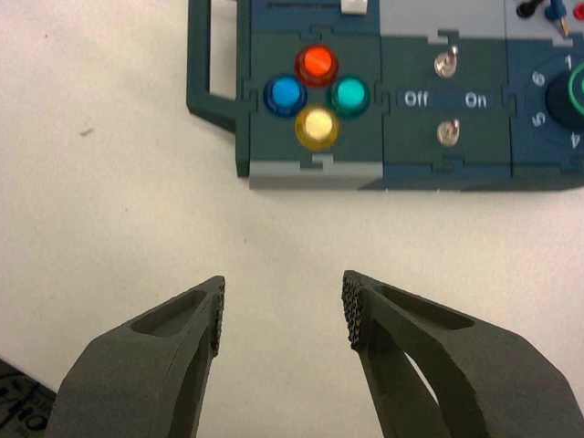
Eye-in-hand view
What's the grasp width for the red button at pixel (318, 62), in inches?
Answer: 1.2
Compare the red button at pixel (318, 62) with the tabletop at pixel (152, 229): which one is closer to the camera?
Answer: red button
